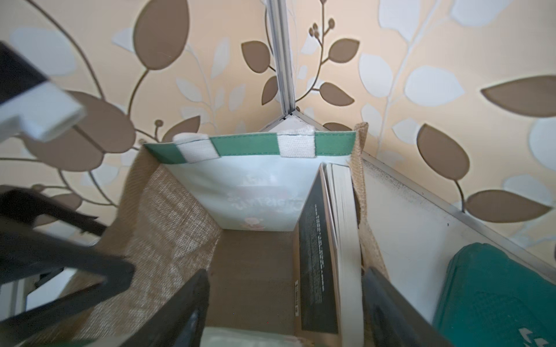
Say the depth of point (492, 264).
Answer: 26.7 centimeters
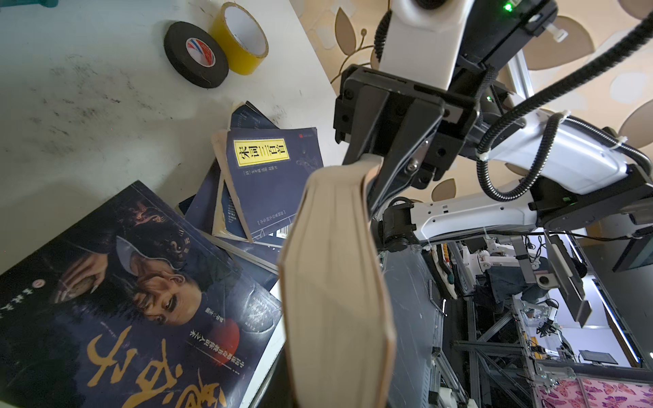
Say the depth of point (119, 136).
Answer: 25.9 centimeters
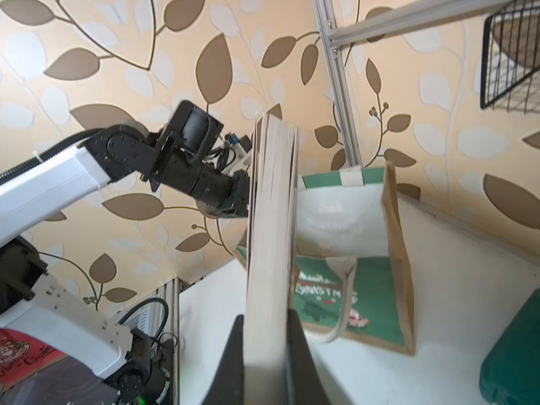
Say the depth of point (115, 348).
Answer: 40.2 centimeters
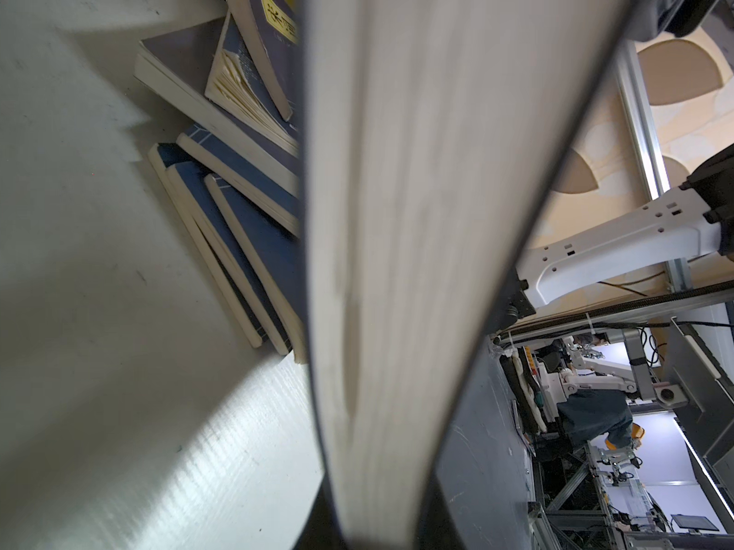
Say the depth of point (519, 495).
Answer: 59.1 centimeters
